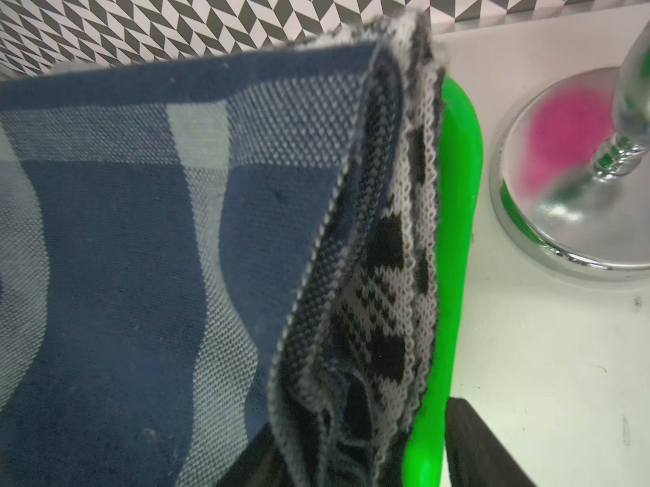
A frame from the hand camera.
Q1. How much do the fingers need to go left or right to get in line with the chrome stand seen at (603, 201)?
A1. Right: 178 mm.

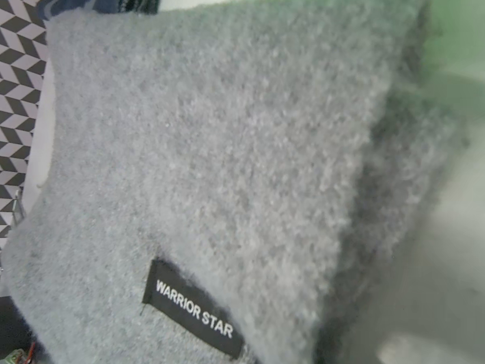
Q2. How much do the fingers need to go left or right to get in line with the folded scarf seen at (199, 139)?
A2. Left: 25 mm.

